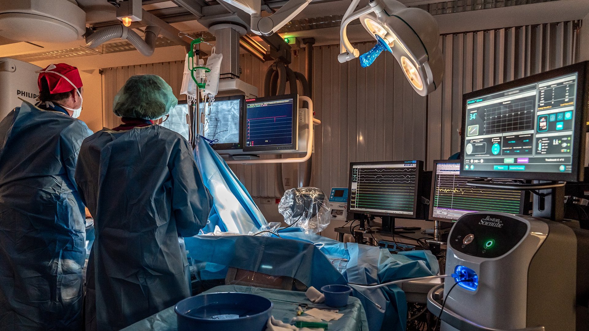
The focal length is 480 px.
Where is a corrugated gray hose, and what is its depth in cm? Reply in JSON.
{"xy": [127, 36], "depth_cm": 335.3}
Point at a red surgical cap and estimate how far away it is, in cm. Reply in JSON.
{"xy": [59, 80], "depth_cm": 218.5}
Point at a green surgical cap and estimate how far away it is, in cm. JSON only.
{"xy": [144, 98], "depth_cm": 191.2}
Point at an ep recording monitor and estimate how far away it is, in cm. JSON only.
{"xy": [469, 196], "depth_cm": 227.3}
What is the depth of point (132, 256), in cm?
171.4
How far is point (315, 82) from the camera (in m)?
4.145
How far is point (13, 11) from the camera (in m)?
2.732
